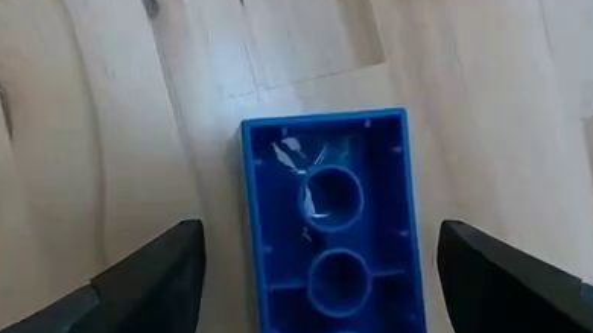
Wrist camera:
(1) Is the spot at pixel (14,52) more in the foreground than the spot at pixel (567,175)?
Solution: yes
(2) Please compare the spot at pixel (528,134) and the spot at pixel (85,67) and say which is nearer to the camera.
Solution: the spot at pixel (85,67)
(3) From where this photo was taken, how far away is the spot at pixel (196,49)? Give it in cm.
Solution: about 11.1 cm
